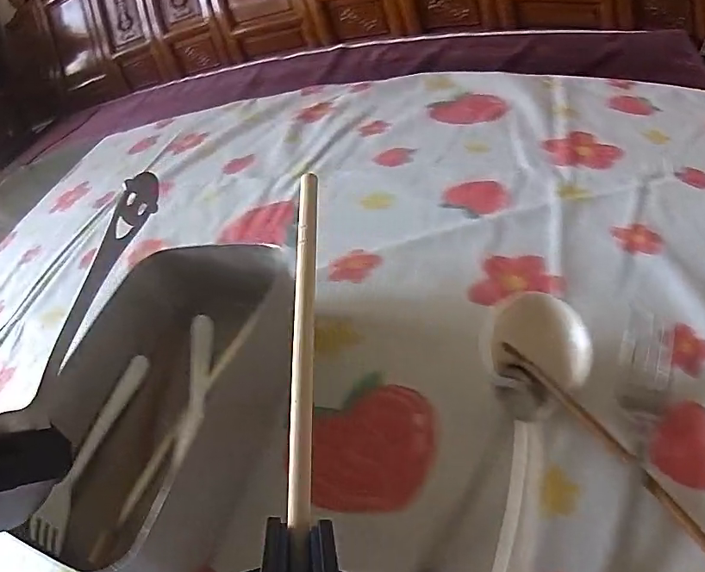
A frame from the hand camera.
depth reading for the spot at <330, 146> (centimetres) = 51
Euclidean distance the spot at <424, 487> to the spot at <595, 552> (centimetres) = 9
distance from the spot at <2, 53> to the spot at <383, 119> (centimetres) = 185
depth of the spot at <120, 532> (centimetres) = 25
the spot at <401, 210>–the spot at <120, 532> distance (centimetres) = 29
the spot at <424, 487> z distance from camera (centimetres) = 23
